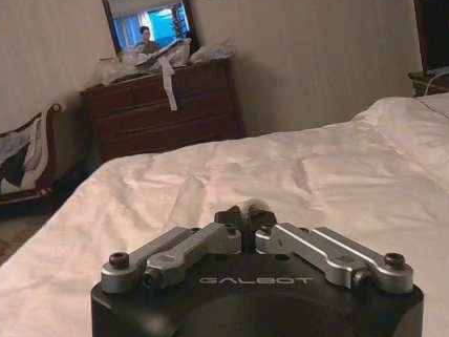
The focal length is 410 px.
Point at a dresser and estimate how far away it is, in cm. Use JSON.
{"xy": [163, 110], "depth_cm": 315.5}
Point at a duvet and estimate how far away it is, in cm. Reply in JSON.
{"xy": [330, 173], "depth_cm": 111.5}
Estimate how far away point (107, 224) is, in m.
1.09
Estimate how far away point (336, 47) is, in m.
3.51
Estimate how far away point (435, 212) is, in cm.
77.0
